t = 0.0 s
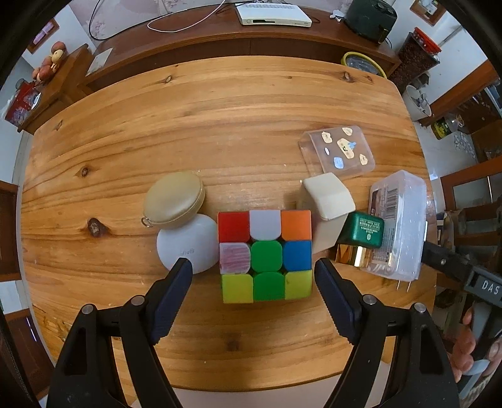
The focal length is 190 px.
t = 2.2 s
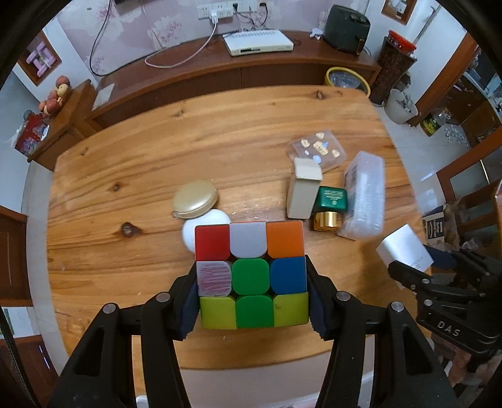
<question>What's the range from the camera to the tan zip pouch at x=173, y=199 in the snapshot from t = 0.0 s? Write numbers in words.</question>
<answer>Thirteen centimetres.</answer>
